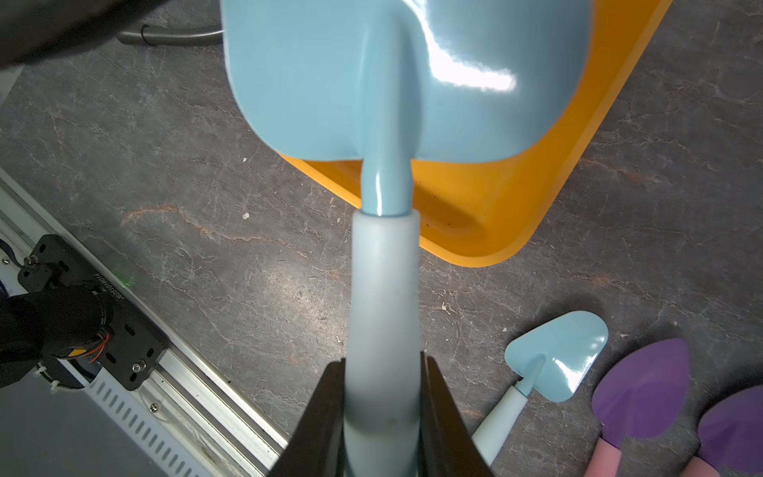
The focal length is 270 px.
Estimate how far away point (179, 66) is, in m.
0.311
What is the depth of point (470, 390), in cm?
28.1
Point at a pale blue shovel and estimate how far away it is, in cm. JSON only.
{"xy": [552, 355], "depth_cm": 26.1}
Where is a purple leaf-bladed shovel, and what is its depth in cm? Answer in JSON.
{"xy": [640, 394], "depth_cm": 25.5}
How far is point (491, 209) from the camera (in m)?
0.270
